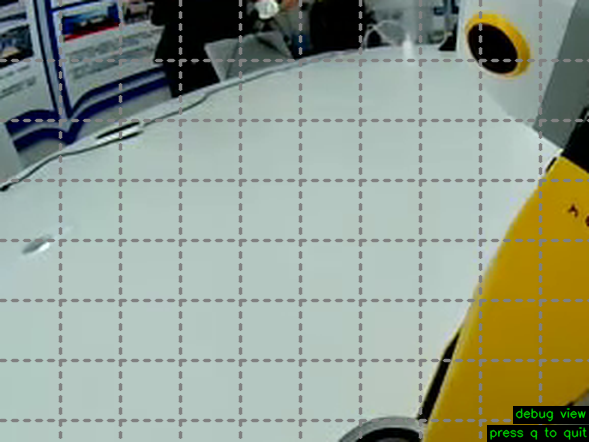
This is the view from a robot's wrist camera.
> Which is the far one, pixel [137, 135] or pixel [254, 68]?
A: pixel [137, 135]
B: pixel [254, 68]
B
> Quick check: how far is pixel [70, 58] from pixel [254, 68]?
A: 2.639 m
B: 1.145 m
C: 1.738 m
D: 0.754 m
B
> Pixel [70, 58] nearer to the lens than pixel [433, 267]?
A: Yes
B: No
B
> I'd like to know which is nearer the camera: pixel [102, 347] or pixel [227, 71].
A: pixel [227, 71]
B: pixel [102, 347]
B
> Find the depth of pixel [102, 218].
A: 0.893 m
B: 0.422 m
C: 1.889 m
B
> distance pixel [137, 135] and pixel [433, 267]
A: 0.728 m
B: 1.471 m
A
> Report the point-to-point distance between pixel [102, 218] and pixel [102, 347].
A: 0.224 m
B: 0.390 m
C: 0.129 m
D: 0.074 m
A
